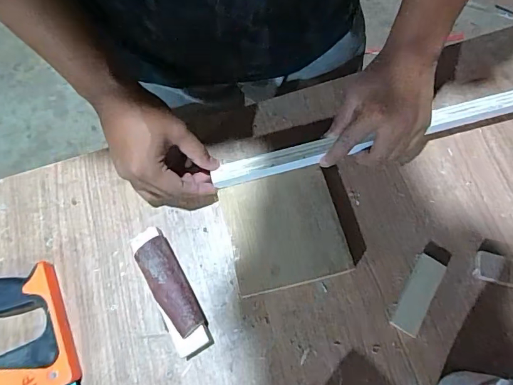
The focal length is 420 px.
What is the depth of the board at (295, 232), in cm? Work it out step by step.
Edge pixels: (231, 246), (339, 219)
Actual span ≈ 12.1 cm
Span in the image = sqrt((339 - 231)^2 + (246 - 219)^2) = 111 px
Distance = focal length * actual span / span in the image = 420 * 12.1 / 111 = 45.8 cm
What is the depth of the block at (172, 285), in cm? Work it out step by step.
Edge pixels: (144, 231), (200, 352)
Actual span ≈ 13.6 cm
Span in the image = sqrt((200 - 144)^2 + (352 - 231)^2) = 133 px
Distance = focal length * actual span / span in the image = 420 * 13.6 / 133 = 42.9 cm
